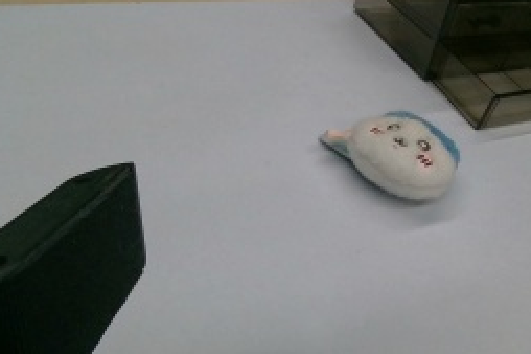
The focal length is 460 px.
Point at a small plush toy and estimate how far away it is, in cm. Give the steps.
Position in the image: (402, 151)
Opposite edges: (357, 123), (448, 183)
Apparent size = √((448 - 357)² + (183 - 123)²) = 109 px
True size ≈ 6.2 cm
Depth = focal length × true size / apparent size = 460 × 6.2 / 109 = 26.2 cm
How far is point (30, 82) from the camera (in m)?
0.293
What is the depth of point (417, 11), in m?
0.368
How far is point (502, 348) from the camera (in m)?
0.207
